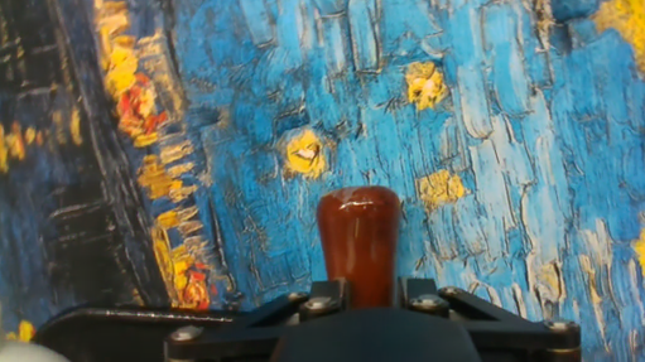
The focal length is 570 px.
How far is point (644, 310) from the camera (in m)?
0.293
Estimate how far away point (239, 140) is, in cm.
30.2
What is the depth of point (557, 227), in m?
0.293
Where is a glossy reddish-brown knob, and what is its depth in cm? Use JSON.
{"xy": [356, 239], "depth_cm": 23.6}
